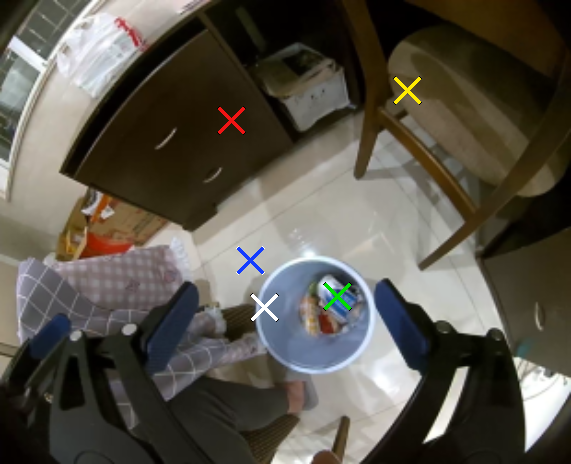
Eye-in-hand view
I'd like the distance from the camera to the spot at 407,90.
0.298 m
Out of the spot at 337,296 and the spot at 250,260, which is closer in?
The spot at 337,296
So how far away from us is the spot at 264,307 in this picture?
0.456 m
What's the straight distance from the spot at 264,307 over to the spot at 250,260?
0.338 m
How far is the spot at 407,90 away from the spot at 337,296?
0.501 m
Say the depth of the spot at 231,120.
0.572 m
